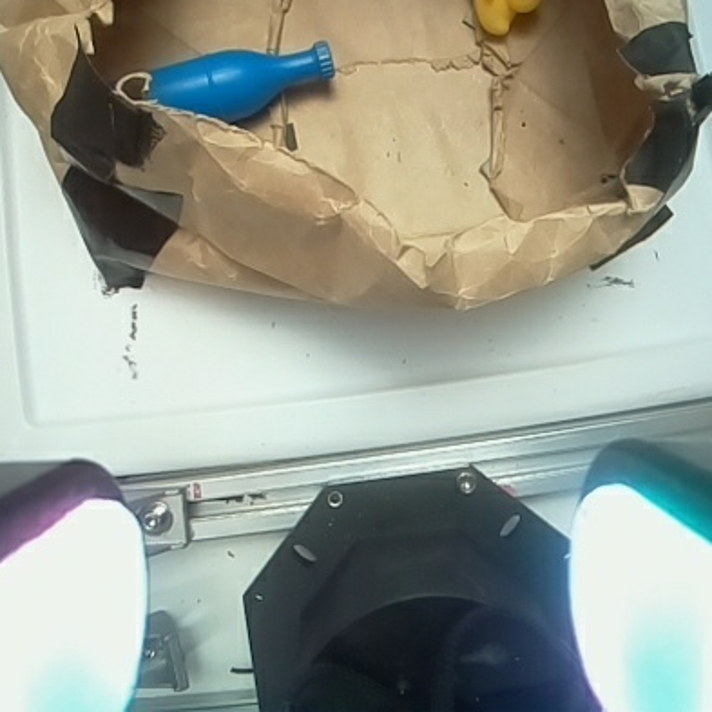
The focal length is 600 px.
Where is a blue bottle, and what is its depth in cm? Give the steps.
Position in the image: (229, 86)
Endpoints: (239, 51), (246, 116)
Apparent size = √((246 − 239)² + (116 − 51)²) = 65 px
Physical size ≈ 3.0 cm
Distance from the camera = focal length × physical size ÷ apparent size = 600 × 3.0 ÷ 65 = 27.7 cm
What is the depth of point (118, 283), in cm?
29.3
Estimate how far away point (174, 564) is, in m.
0.282
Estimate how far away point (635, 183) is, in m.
0.199
